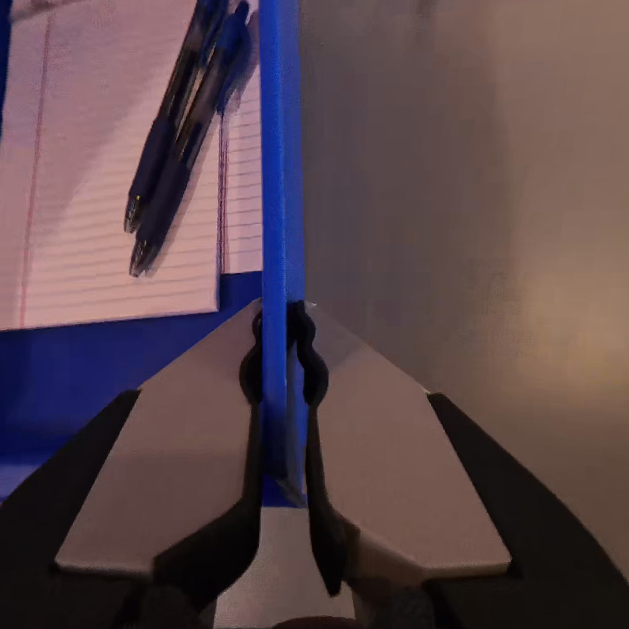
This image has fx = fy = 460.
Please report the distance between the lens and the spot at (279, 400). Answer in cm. 10.4 cm
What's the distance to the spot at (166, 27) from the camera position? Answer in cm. 23.9 cm
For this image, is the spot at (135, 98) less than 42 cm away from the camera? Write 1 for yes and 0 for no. 1
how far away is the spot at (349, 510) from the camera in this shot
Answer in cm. 6.9 cm
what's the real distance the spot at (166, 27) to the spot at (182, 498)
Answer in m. 0.246 m
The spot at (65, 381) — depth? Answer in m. 0.208 m
